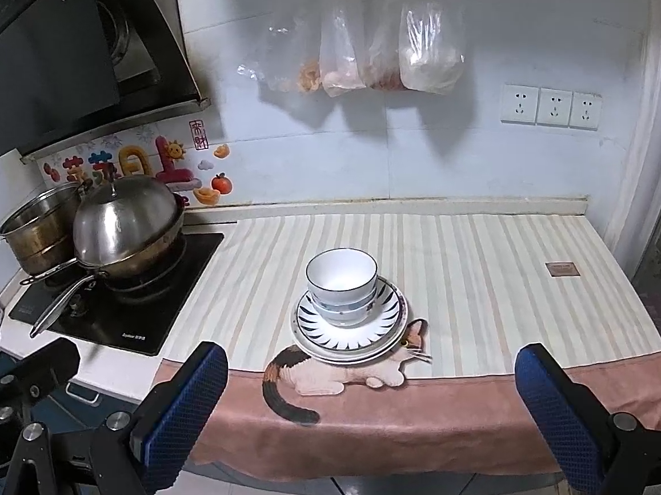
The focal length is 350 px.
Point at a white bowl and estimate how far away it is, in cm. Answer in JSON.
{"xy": [342, 275], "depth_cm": 59.1}
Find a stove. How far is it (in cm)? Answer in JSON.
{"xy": [123, 314], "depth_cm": 67.4}
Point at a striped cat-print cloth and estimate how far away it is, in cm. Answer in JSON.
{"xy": [475, 275], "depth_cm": 72.6}
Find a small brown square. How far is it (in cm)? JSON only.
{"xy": [558, 267], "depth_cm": 72.1}
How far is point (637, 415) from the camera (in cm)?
44.3
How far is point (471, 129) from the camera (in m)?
0.782
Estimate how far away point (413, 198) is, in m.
0.908
